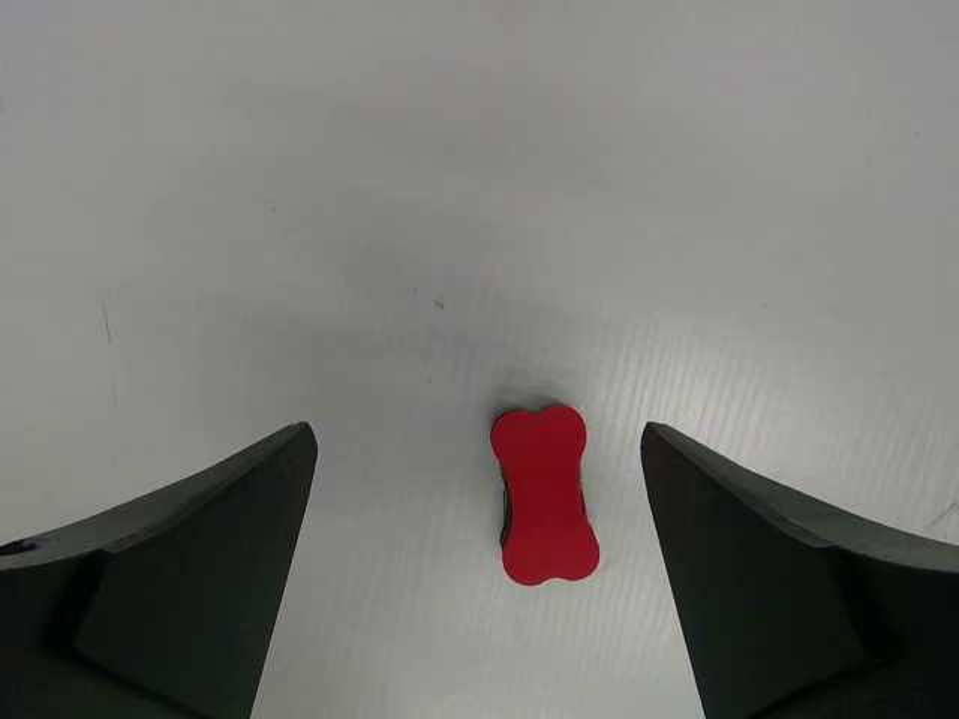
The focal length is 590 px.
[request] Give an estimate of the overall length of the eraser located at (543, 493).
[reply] About 7.1 cm, I think.
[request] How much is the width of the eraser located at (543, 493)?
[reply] About 3.2 cm, judging by the image.
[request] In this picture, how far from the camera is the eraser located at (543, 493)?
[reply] I'd say 24.0 cm.
